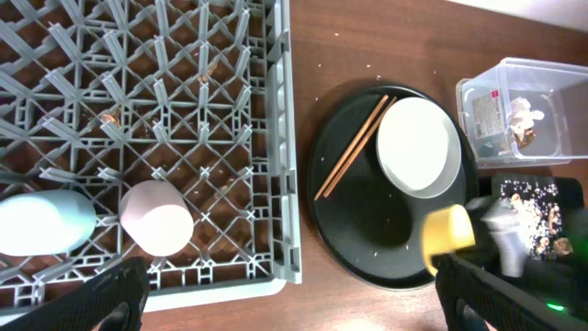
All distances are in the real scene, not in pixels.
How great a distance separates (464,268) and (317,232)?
15.48 inches

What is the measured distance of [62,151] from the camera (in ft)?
1.228

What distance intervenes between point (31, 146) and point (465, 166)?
2.313ft

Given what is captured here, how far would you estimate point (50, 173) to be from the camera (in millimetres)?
332

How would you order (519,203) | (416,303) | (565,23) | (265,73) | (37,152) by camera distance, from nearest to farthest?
(37,152) < (265,73) < (416,303) < (519,203) < (565,23)

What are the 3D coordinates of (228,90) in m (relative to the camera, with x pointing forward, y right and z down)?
(0.456, -0.101, -0.115)

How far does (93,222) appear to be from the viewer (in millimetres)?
360

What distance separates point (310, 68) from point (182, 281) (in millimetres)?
390

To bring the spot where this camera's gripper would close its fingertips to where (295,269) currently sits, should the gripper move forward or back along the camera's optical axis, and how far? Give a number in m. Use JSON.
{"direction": "forward", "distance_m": 0.274}

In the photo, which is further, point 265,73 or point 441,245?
point 265,73

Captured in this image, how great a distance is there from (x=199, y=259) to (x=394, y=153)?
37.3 cm

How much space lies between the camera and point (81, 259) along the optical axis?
365 mm

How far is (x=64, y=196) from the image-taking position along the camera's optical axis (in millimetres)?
321

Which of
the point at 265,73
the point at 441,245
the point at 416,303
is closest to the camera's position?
the point at 441,245

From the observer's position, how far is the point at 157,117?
0.418 m

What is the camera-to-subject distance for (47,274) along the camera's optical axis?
0.345m

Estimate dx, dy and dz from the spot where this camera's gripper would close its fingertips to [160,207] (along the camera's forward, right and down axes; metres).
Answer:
(0.216, -0.140, 0.009)

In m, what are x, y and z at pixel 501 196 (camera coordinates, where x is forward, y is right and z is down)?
(0.617, 0.431, 0.063)

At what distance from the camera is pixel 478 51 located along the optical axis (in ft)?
2.171

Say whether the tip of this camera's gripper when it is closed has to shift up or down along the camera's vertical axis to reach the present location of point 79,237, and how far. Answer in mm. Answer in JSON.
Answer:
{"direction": "down", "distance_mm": 47}

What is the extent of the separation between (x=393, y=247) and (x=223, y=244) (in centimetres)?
29.3

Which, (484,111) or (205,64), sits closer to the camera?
(205,64)

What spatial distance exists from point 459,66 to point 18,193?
0.783 metres

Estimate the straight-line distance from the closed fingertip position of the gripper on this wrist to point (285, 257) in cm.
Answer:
30.9

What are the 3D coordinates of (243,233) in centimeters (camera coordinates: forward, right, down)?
(44.0, -7.5, 9.8)

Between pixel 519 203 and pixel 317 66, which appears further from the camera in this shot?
pixel 519 203

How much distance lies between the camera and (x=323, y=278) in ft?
1.560
